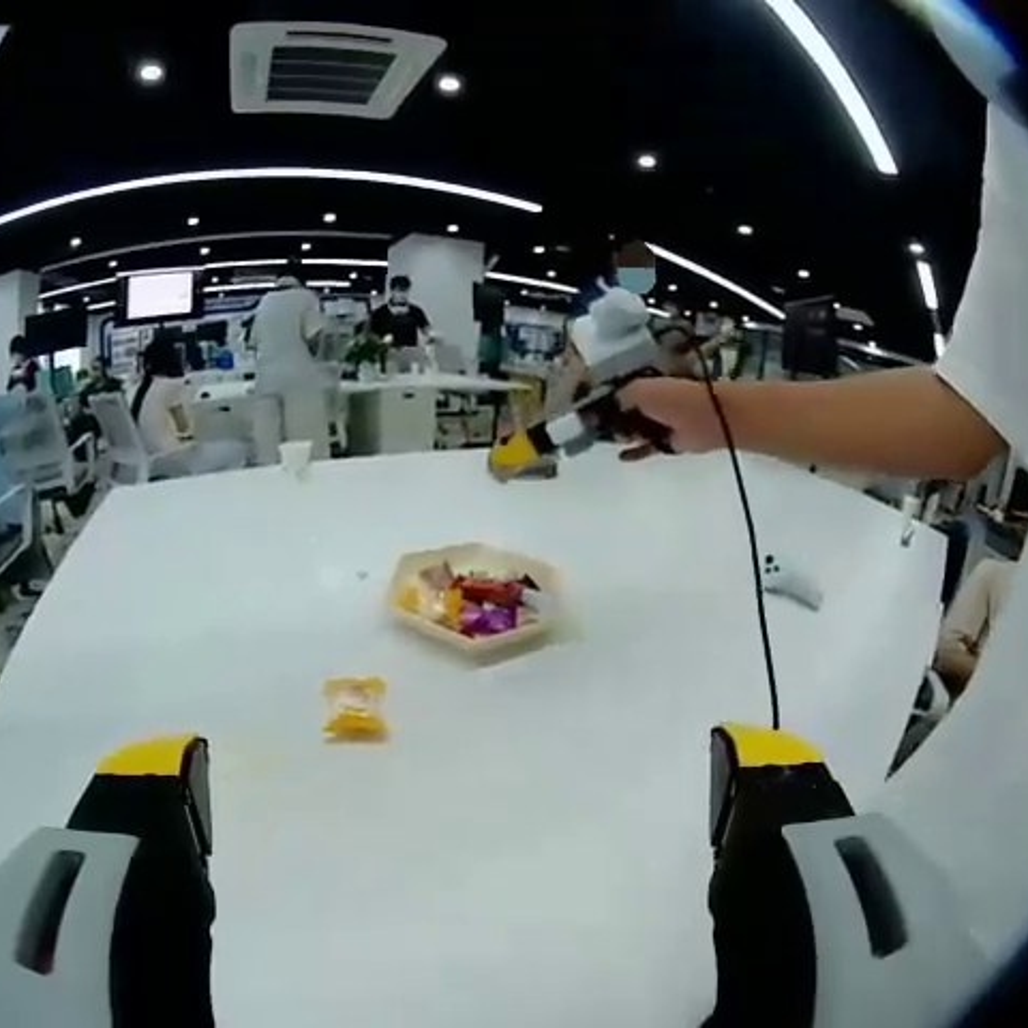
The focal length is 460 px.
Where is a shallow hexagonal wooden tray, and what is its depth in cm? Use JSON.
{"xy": [470, 555], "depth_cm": 61.4}
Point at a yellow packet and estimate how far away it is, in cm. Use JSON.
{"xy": [356, 697], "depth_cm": 36.5}
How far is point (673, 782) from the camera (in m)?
0.294
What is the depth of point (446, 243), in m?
5.226
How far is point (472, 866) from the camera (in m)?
0.238
